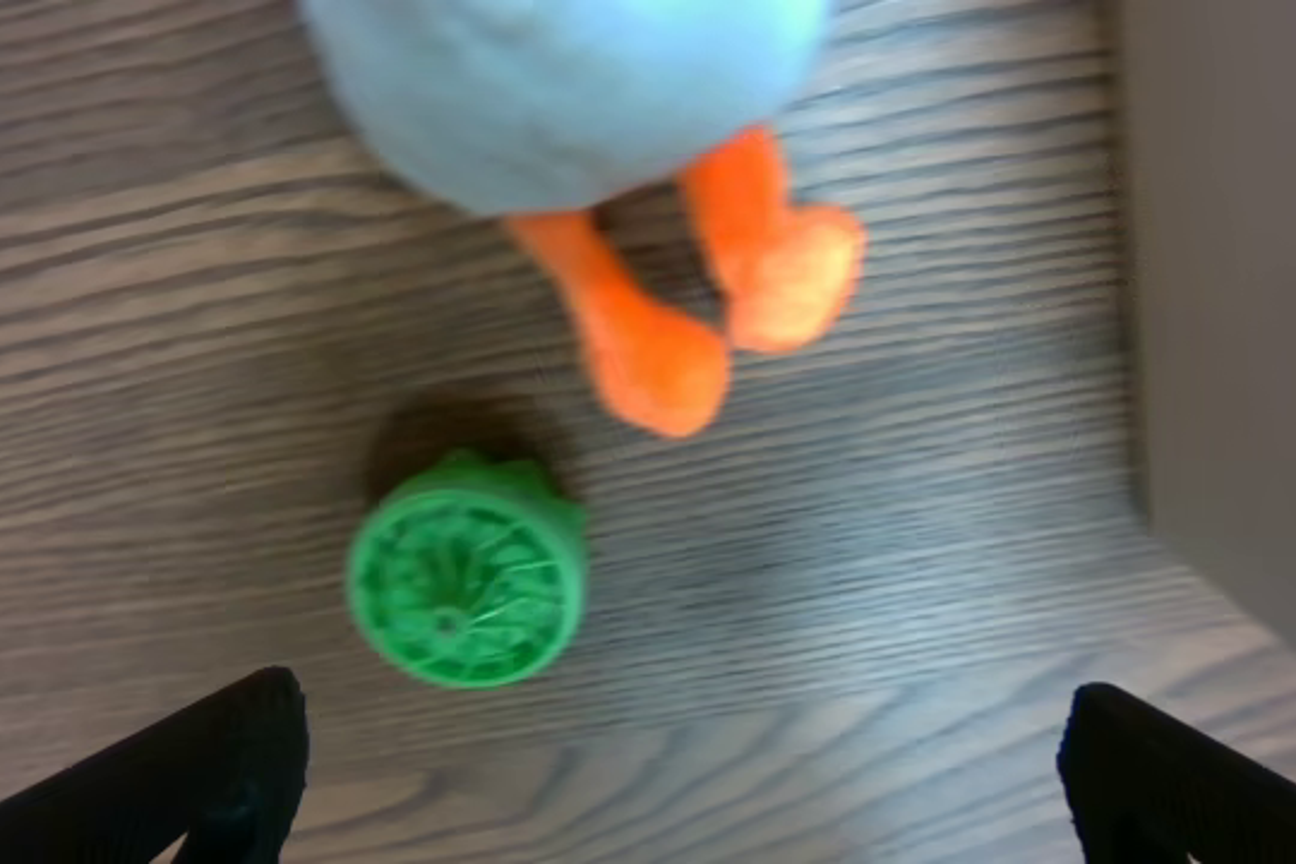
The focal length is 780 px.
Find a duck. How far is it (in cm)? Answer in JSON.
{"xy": [534, 106], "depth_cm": 9.9}
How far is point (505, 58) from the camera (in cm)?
9.3
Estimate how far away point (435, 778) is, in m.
0.22
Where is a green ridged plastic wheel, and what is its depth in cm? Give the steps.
Pixel: (471, 541)
Edge pixels: (351, 555), (584, 585)
Span in the image = √((584 - 351)² + (585 - 555)²) = 235 px
True span ≈ 5.0 cm
Depth = focal length × true span / span in the image = 780 × 5.0 / 235 = 16.6 cm
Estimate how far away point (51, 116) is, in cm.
15.8
